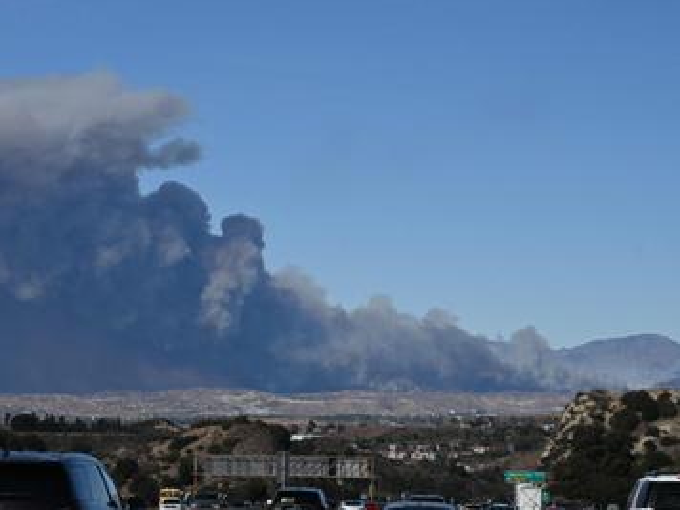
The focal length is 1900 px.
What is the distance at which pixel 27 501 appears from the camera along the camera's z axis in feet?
63.6

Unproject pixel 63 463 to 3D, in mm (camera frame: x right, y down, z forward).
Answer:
(-2905, 2193, 19883)

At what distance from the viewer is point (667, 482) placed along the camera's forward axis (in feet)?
98.0

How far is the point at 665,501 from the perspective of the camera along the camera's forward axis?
29810 millimetres

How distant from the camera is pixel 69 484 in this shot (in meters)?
19.7

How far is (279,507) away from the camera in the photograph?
54484 millimetres

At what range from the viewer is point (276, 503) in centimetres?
5479

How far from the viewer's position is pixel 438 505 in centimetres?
3510

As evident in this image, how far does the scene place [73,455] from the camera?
2068cm

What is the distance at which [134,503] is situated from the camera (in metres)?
23.0
